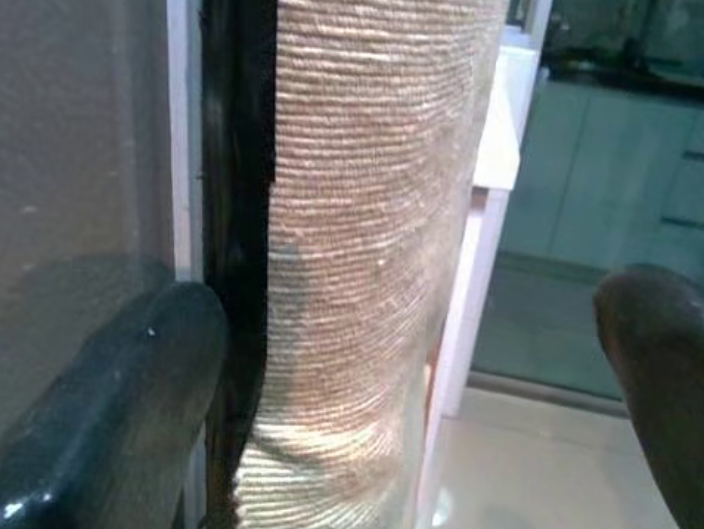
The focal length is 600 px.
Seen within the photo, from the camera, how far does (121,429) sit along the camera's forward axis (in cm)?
6.5

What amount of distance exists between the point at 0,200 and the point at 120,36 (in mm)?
33

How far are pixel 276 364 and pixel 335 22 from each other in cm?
6.1

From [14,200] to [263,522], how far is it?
7.9cm

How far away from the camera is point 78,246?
0.100 metres

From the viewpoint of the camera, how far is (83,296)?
0.340 ft

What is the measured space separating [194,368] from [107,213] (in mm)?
31

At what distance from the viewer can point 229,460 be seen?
0.120m

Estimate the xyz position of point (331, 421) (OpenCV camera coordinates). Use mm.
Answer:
(-4, 32, 124)

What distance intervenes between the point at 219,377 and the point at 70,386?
0.147 feet

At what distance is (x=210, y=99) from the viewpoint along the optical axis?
9.4cm

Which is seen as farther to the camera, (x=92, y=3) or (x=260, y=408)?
(x=260, y=408)

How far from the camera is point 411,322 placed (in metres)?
0.129

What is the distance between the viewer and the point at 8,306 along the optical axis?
0.104 m

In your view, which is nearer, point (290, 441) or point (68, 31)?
point (68, 31)

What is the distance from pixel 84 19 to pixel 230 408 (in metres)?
0.072

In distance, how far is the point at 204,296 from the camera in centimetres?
9.4

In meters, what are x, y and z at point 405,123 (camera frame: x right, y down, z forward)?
(0.009, -0.023, 0.098)

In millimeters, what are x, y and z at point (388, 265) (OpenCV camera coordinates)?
(7, 0, 112)

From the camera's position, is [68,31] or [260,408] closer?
[68,31]

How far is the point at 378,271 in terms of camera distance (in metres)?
0.111
